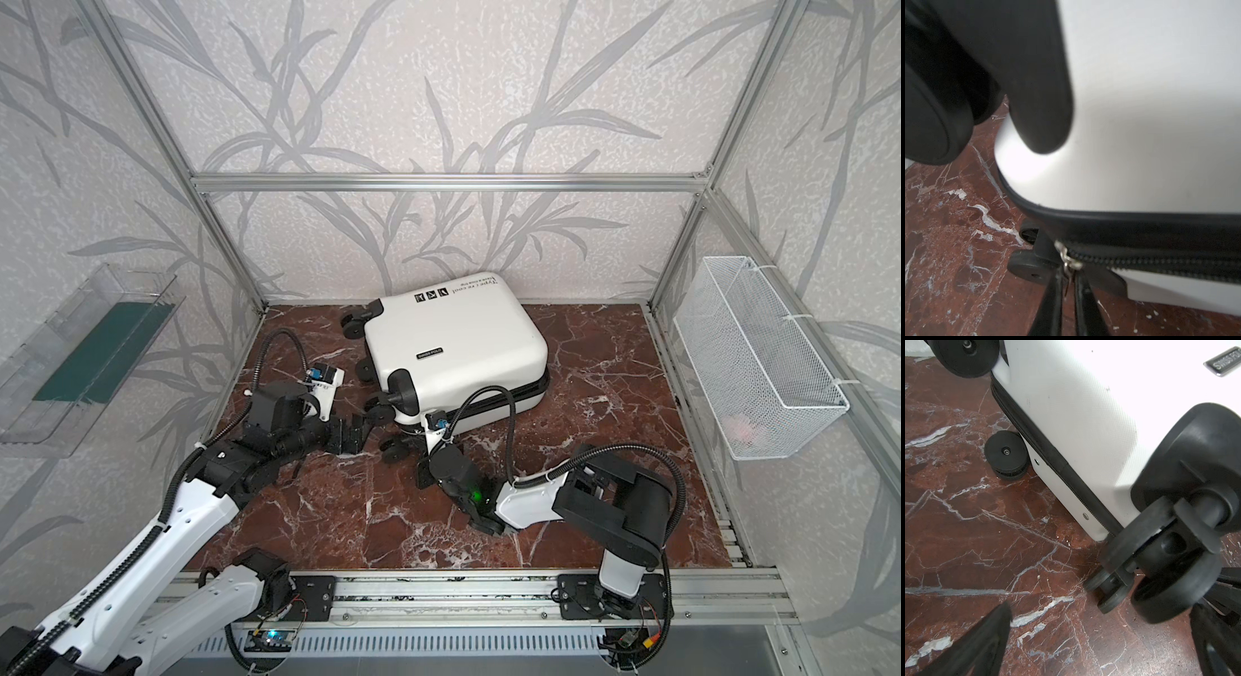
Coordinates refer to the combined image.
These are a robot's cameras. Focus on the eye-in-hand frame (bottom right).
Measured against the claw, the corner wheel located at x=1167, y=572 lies right.
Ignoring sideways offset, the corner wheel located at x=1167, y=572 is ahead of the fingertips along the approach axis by 1.6 centimeters.
